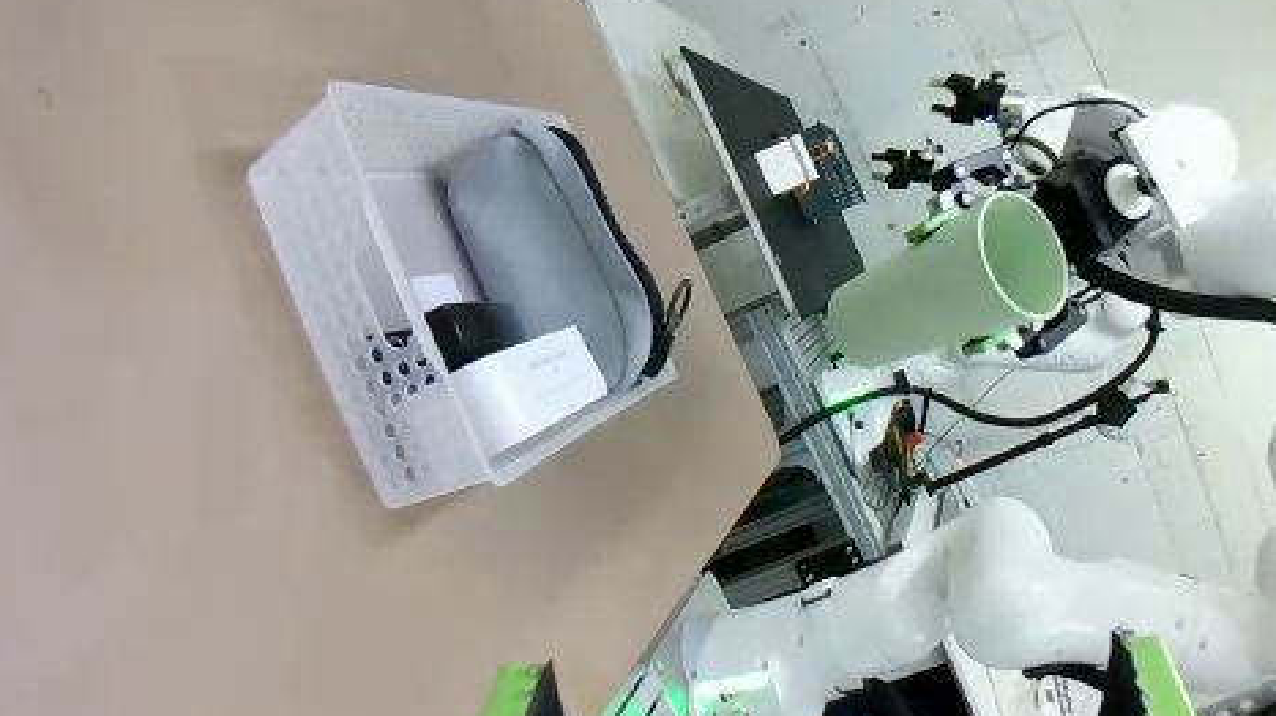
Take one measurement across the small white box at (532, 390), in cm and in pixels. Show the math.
Physical span ≈ 4.5 cm
Opposite edges: (512, 349), (549, 424)
Span in the image = √((549 − 512)² + (424 − 349)²) = 84 px
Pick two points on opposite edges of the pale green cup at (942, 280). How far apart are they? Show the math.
Physical span ≈ 7.2 cm
Opposite edges: (931, 237), (960, 343)
Span in the image = √((960 − 931)² + (343 − 237)²) = 110 px
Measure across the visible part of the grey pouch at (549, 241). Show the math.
Physical span ≈ 19.5 cm
Opposite edges: (474, 145), (652, 373)
Span in the image = √((652 − 474)² + (373 − 145)²) = 289 px
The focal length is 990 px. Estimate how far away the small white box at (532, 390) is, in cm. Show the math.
Depth = focal length × physical span / span in the image = 990 × 4.5 / 84 = 53.0 cm
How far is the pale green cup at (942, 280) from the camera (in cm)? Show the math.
Depth = focal length × physical span / span in the image = 990 × 7.2 / 110 = 64.8 cm
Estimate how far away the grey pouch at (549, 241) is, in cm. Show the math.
Depth = focal length × physical span / span in the image = 990 × 19.5 / 289 = 66.8 cm
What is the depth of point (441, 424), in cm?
45.3
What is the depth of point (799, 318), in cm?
225.8
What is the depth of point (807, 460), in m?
2.23
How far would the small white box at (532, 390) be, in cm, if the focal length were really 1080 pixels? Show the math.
Depth = focal length × physical span / span in the image = 1080 × 4.5 / 84 = 57.9 cm
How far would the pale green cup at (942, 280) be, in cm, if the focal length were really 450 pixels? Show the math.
Depth = focal length × physical span / span in the image = 450 × 7.2 / 110 = 29.5 cm
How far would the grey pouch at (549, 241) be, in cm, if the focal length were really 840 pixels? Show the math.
Depth = focal length × physical span / span in the image = 840 × 19.5 / 289 = 56.7 cm
